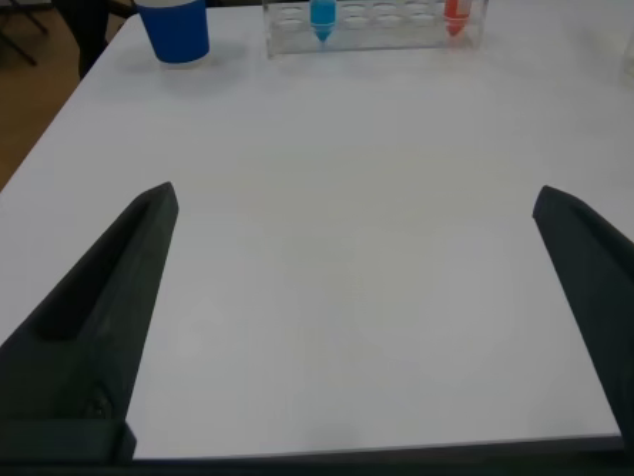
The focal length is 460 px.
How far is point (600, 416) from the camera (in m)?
0.217
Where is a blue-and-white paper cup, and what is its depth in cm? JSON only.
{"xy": [177, 43], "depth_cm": 48.0}
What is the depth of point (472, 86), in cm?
45.3
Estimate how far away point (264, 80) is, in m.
0.474
